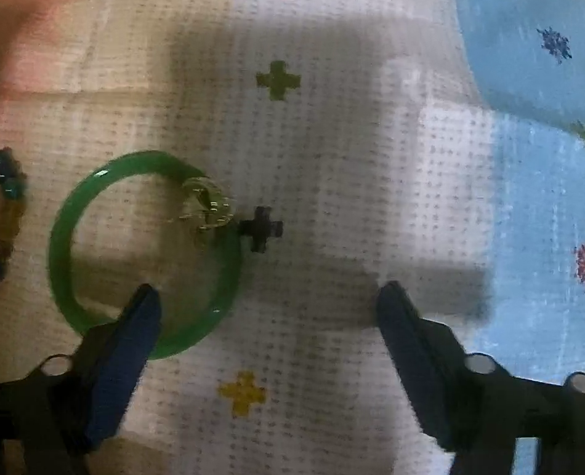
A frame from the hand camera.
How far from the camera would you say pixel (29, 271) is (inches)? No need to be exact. approximately 5 in
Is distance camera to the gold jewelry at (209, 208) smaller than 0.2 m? yes
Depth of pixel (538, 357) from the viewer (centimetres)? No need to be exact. approximately 12 cm
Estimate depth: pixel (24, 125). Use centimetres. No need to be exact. approximately 13 cm
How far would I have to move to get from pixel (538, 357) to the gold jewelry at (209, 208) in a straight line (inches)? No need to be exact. approximately 5 in
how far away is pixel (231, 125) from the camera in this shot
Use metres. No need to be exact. approximately 0.13 m
